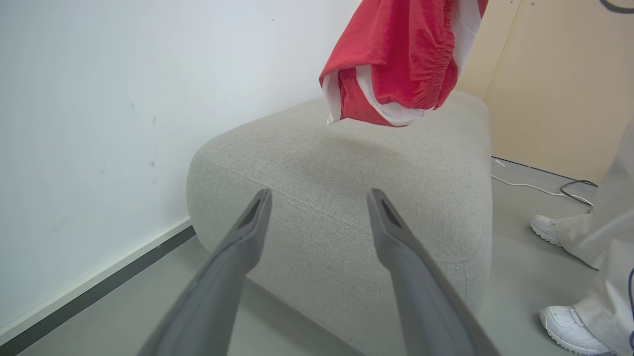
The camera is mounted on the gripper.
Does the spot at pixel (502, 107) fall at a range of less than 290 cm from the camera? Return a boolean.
true
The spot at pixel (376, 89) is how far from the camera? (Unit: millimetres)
277 mm
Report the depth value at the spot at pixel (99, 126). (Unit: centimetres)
41.8 cm
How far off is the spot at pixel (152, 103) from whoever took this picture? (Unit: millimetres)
485 mm
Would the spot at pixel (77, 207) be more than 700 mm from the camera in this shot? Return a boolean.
false
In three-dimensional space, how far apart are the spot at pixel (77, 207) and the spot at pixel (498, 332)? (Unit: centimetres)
94.4 cm
